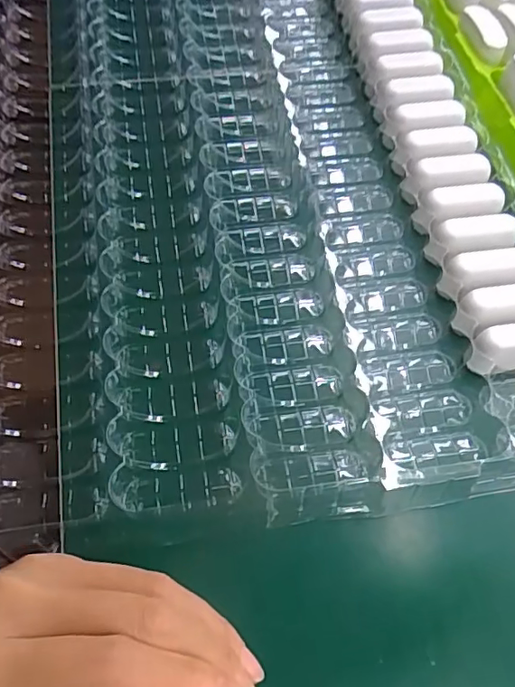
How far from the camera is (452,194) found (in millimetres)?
406

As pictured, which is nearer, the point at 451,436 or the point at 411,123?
the point at 451,436

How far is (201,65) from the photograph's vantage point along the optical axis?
511mm

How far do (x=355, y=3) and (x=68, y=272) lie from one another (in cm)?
36.1

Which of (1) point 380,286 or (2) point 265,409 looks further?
(1) point 380,286

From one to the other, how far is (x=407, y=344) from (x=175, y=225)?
18.8cm

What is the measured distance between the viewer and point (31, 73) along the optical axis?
48.9cm

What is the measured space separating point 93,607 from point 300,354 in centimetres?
22.3

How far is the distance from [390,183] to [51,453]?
1.062 ft

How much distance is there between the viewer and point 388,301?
0.383 meters

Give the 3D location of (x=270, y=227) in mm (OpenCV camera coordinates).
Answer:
(10, -83, 417)

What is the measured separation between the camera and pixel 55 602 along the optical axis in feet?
0.540

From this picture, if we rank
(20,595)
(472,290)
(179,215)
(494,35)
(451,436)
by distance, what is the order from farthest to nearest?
(494,35)
(179,215)
(472,290)
(451,436)
(20,595)

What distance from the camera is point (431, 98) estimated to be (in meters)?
0.461

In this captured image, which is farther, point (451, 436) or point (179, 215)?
point (179, 215)

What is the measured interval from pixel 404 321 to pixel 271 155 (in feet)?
0.591

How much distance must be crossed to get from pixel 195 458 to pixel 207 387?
50 millimetres

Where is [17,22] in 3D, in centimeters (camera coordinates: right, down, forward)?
(-20.6, -27.1, 51.7)

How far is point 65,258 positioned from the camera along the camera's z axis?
1.256ft

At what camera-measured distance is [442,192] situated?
0.406 meters

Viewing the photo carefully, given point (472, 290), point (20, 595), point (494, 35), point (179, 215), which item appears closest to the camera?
point (20, 595)

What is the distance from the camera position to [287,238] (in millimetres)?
412

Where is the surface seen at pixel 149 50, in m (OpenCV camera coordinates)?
(-0.093, -0.249, 0.515)
